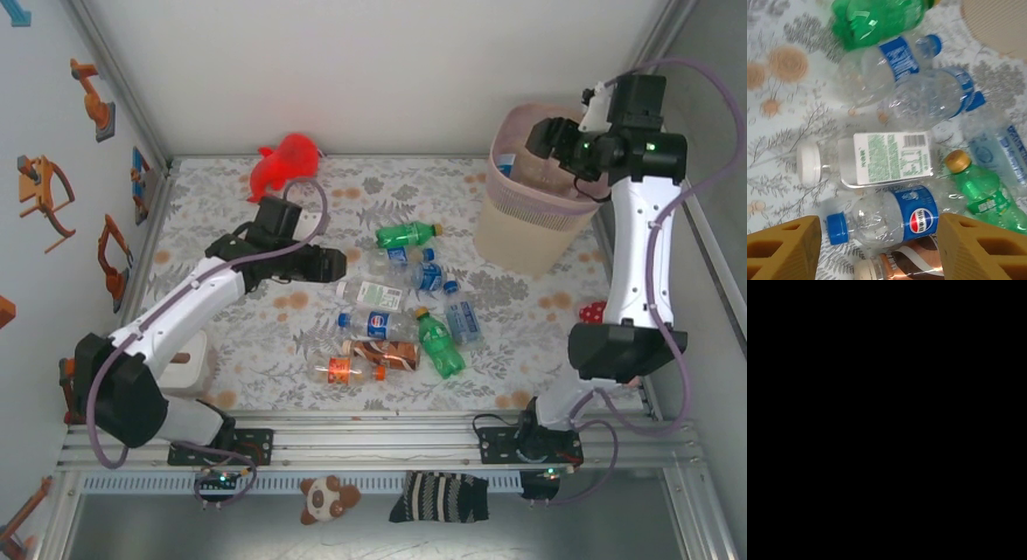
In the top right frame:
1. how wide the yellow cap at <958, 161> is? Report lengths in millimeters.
That'd be about 28 millimeters.
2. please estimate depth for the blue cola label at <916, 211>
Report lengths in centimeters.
It's roughly 23.5 centimeters from the lens.
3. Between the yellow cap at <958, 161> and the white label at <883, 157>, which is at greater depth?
The more distant is the yellow cap.
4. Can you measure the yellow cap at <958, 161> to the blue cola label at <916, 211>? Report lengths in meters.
It comes to 0.096 meters.
